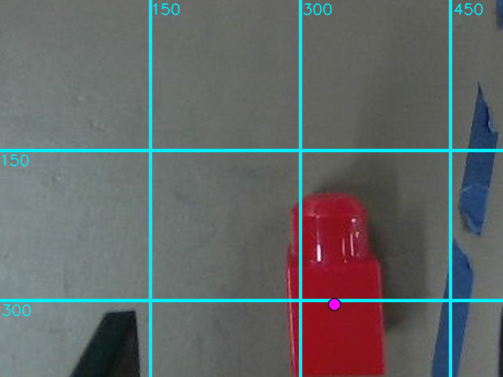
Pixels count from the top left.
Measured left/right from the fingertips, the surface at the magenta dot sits 0.9 cm right.
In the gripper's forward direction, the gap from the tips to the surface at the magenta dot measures 4.2 cm.
